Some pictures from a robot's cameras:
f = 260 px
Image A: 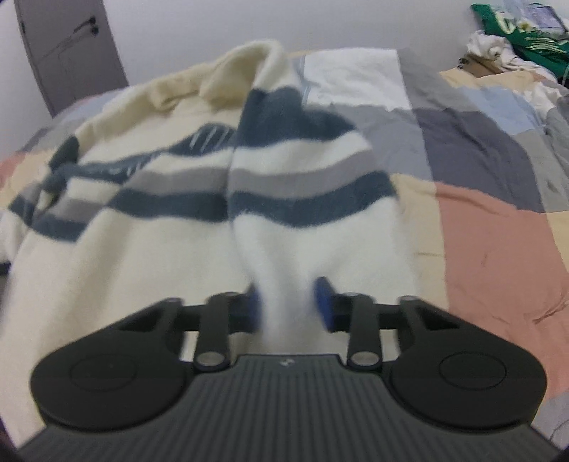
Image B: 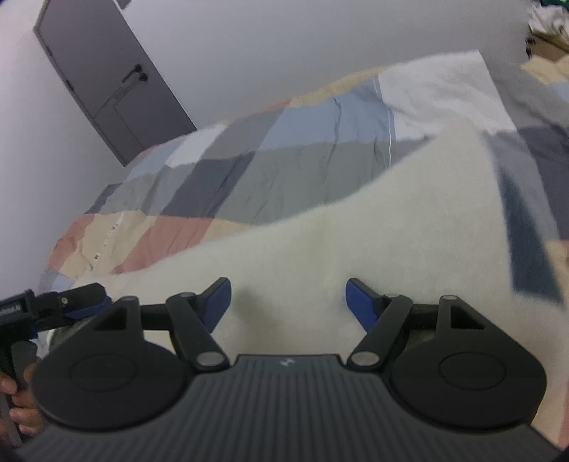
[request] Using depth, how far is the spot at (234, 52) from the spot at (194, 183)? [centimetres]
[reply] Approx. 77.1 cm
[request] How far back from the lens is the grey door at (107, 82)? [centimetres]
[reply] Approx. 120.6 cm
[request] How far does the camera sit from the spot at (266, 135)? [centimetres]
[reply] Approx. 52.8 cm
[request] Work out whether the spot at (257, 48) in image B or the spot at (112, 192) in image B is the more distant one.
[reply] The spot at (257, 48) in image B
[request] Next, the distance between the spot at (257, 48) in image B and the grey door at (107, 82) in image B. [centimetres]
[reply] Approx. 106.4 cm
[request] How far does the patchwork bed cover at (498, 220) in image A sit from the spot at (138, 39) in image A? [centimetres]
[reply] Approx. 150.5 cm
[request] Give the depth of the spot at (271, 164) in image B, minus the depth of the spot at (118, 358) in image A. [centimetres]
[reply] 38.8 cm
